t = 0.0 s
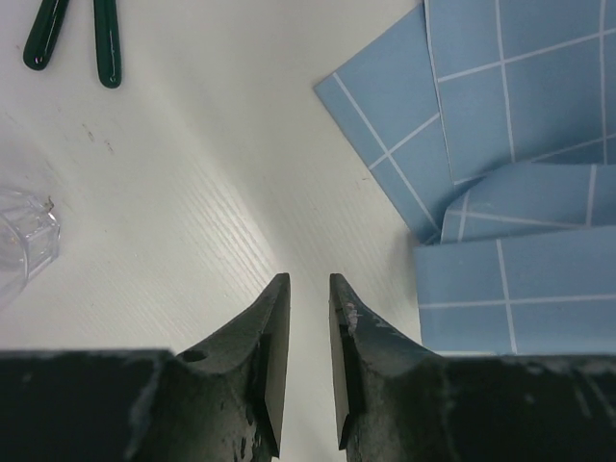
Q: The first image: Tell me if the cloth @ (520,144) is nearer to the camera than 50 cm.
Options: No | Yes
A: Yes
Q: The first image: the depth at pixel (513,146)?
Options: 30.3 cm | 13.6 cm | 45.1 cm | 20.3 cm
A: 30.3 cm
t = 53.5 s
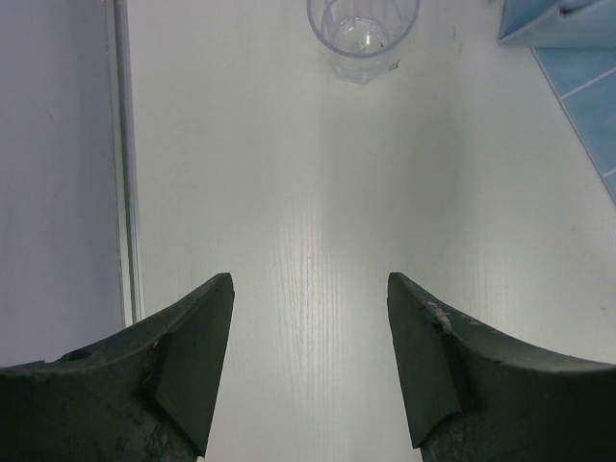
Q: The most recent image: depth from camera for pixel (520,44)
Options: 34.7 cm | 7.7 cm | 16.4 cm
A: 34.7 cm
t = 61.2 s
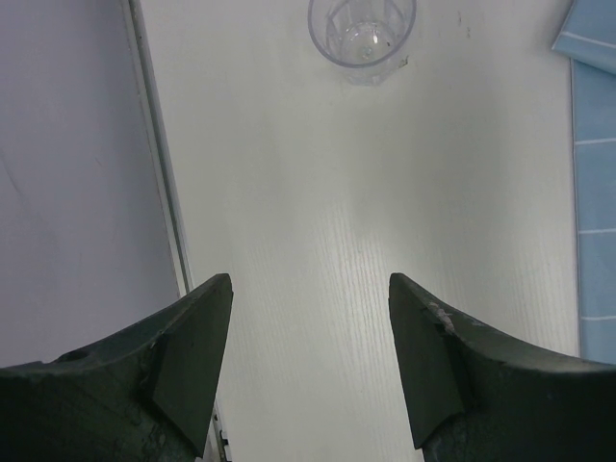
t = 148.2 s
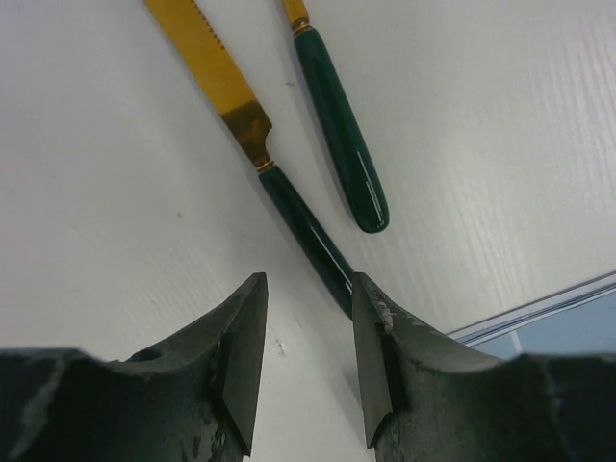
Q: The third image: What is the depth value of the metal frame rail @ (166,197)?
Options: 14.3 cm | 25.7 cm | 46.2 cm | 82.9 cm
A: 46.2 cm
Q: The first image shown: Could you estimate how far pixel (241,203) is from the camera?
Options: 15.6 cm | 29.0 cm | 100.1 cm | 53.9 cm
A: 29.0 cm
